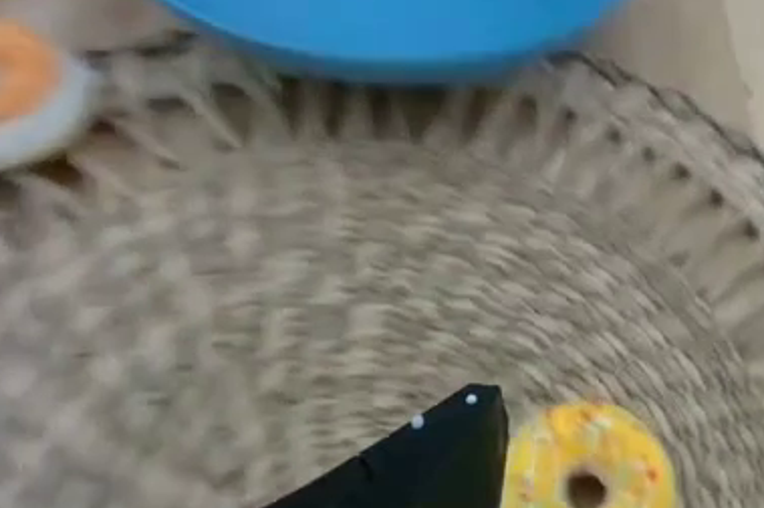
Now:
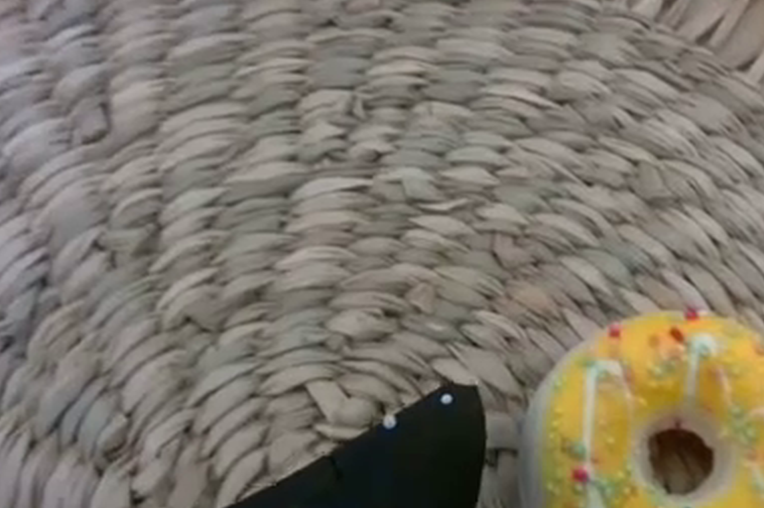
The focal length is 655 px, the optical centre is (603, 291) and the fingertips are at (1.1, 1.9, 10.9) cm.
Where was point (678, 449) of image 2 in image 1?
[584, 487]
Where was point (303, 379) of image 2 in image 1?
[351, 436]
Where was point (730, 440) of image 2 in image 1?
[614, 480]
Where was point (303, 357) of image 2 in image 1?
[351, 421]
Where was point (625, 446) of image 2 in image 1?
[553, 481]
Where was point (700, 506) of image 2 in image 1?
out of view
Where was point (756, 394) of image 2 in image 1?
[631, 453]
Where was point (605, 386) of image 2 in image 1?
[542, 446]
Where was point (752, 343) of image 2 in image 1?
[631, 423]
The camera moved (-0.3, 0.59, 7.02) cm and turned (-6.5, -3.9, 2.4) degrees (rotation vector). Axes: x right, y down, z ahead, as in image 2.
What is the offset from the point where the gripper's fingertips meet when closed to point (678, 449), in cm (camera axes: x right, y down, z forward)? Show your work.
Same point in image 1: (584, 487)
Lens distortion: small
With the camera's turn undone = (584, 487) rotated by (6.5, 3.9, -2.4) degrees = (635, 408)
Disparity in x = 635 − 678 = -43 px
Pixels from centre = 635 − 603 = 32 px
Depth = (focal length × move right − pixels from centre × move ahead) / disparity = (655 × (-0.3) − 32 × 7.02) / (-43) = (-196.5 − 224.64) / (-43) = -421.14 / (-43) = 9.8 cm
Right of the camera = (x − centre x) × depth / focal length = (678 − 603) × 9.8 / 655 = 1.1 cm
Down from the camera = (y − centre y) × depth / focal length = (449 − 291) × 9.8 / 655 = 2.4 cm
From the fingertips = (right, down, depth) − fingertips = (1.1, 2.4, 9.8) − (1.1, 1.9, 10.9) = (0.0, 0.5, -1.1) cm
Between the fingers? yes
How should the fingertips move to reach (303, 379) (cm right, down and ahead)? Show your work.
Same point in image 1: (351, 436)
Lens distortion: small
With the camera's turn undone = (351, 436) rotated by (6.5, 3.9, -2.4) degrees = (410, 366)
Disparity in x = 410 − 303 = 107 px
Pixels from centre = 410 − 603 = -193 px
Depth = (focal length × move right − pixels from centre × move ahead) / disparity = (655 × (-0.3) − (-193) × 7.02) / 107 = (-196.5 − (-1354.86)) / 107 = 1158.36 / 107 = 10.8 cm
Right of the camera = (x − centre x) × depth / focal length = (303 − 603) × 10.8 / 655 = -4.9 cm
Down from the camera = (y − centre y) × depth / focal length = (379 − 291) × 10.8 / 655 = 1.5 cm
From the fingertips = (right, down, depth) − fingertips = (-4.9, 1.5, 10.8) − (1.1, 1.9, 10.9) = (-6.0, -0.4, -0.1) cm
Between the fingers? no
